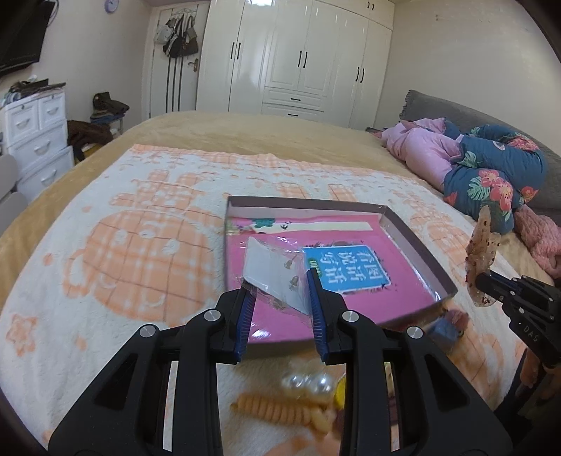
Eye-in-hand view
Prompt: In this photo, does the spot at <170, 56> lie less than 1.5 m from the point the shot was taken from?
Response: no

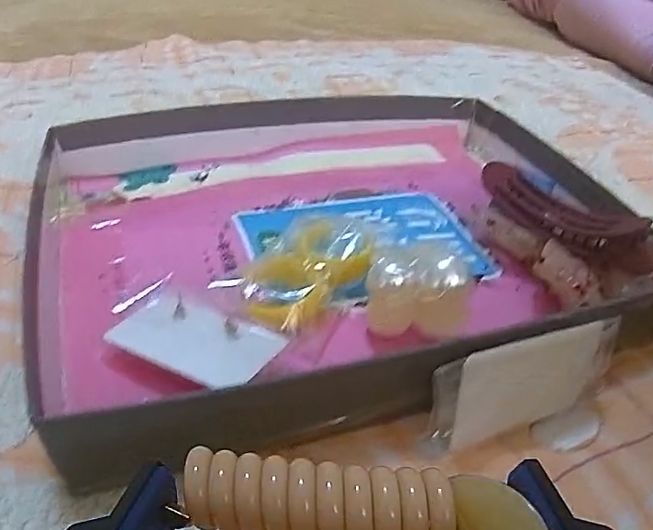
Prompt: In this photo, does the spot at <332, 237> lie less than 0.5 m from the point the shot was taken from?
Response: yes

